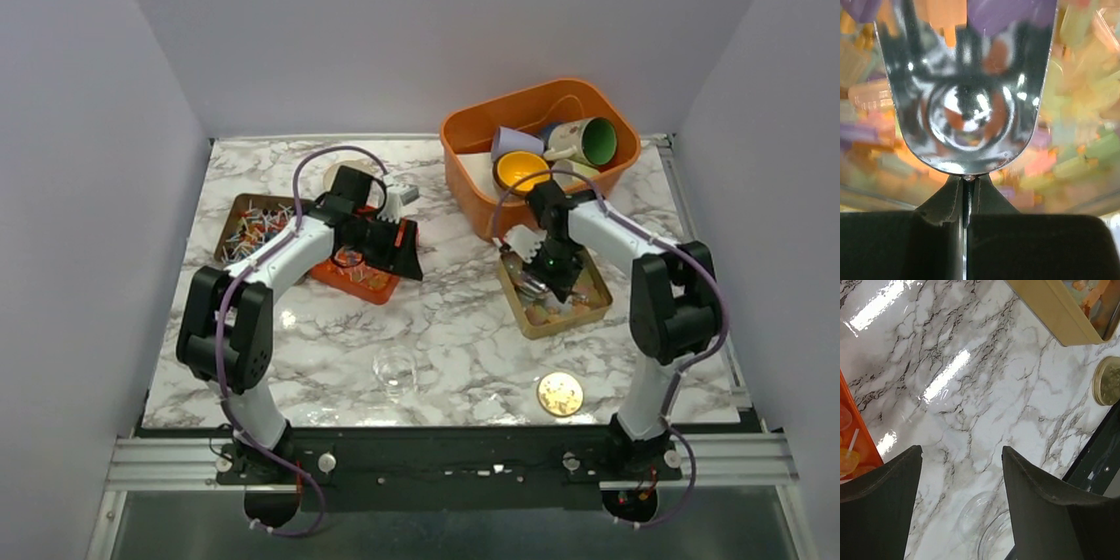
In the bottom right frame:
Where is the tan tray near (1057, 318) left-right relative to the gripper fingers, and how far? Use a full sentence.
The TCP must translate sideways to align with the tan tray near (1057, 318), by 11.0 cm right.
What depth would a depth sensor at the camera report for the tan tray near (1057, 318)? Use a full sentence.
The camera is separated from the tan tray near (1057, 318) by 27.0 cm.
